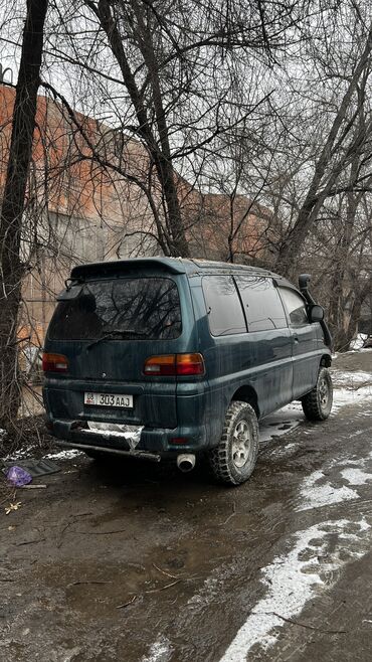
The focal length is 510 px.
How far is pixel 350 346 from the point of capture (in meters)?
22.4

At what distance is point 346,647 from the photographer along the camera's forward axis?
95.5 inches

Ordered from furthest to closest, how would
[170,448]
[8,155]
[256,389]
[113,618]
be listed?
1. [8,155]
2. [256,389]
3. [170,448]
4. [113,618]

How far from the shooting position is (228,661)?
92.4 inches

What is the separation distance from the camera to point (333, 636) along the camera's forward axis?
2.50 meters

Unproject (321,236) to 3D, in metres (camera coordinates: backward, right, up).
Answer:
(-15.33, 4.08, 2.83)

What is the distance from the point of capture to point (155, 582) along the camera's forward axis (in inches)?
120

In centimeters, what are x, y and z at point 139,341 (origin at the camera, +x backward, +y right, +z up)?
(-398, -37, -8)

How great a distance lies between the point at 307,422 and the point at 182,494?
3.06 metres

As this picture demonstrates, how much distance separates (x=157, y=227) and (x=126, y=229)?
0.95 m

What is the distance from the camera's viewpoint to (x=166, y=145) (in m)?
7.75

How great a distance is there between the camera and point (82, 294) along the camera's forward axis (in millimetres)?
4414

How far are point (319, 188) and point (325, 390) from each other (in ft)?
22.2

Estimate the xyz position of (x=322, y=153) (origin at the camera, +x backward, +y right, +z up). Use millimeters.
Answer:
(-11633, 3116, 4058)

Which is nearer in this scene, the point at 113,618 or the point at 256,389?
the point at 113,618

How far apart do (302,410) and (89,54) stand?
18.1 feet

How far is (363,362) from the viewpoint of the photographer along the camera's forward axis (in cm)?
1413

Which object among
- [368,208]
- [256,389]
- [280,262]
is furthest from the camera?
[368,208]

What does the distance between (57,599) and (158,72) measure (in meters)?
6.27

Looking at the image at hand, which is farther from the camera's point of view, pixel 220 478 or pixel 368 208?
pixel 368 208

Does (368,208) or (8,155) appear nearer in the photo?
(8,155)

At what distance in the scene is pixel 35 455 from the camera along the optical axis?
546 centimetres

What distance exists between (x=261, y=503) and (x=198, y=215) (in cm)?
581
